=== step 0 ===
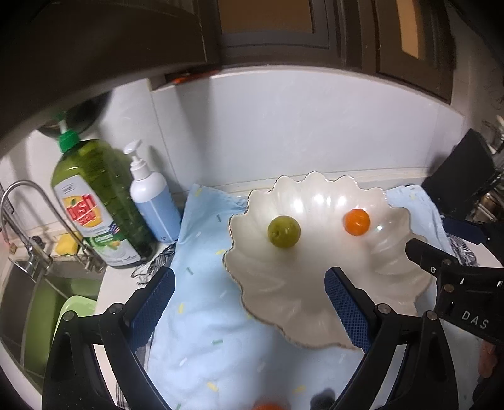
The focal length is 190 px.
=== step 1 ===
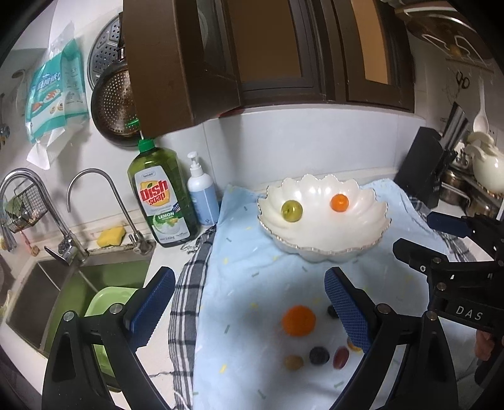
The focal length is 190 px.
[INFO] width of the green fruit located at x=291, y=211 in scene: 5 centimetres.
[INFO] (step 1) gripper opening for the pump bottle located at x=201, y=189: 6 centimetres.
